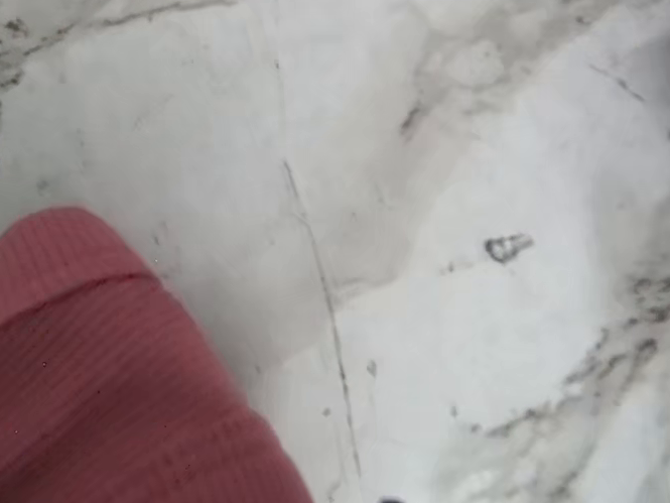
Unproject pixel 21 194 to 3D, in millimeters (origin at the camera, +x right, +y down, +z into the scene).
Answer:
(-55, -9, 112)

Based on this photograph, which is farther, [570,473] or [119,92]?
[570,473]

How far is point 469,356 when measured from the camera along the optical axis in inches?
5.51

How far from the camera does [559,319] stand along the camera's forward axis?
0.478ft

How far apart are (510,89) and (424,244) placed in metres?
0.03

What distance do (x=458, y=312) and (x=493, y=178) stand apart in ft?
0.08

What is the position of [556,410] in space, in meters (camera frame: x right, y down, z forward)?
(0.038, 0.026, 0.146)

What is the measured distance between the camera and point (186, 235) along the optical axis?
0.12 metres

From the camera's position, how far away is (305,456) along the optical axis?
13.0 cm

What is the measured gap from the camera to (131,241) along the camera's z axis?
0.12 m

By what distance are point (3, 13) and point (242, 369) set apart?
7.5cm

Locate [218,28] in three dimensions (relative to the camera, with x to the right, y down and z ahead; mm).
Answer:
(-21, -39, 123)

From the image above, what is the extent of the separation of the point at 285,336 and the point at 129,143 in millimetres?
43

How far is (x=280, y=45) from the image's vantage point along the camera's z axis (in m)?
0.13

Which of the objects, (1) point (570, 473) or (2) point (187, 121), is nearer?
(2) point (187, 121)

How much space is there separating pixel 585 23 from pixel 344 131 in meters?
0.05

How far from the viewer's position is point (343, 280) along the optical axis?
0.13m

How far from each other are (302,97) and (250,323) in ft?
0.13

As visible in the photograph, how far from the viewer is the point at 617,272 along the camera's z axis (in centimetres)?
14.9

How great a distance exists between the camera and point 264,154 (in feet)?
0.42
